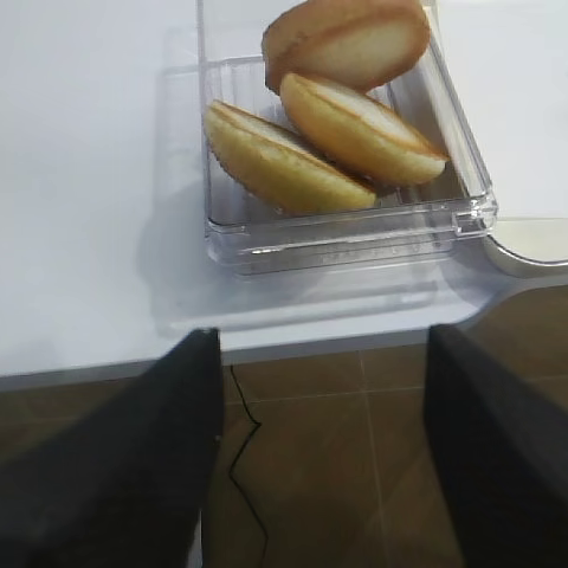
Only counting the approach direction, the top bun located at <357, 44> is forward of the fingertip plane by 21.9 cm.
To grasp the top bun located at <357, 44>, the jaws have to slide right.
To bring the jaws onto the top bun located at <357, 44> vertically in the wrist view, the gripper should travel 6.3 cm up.
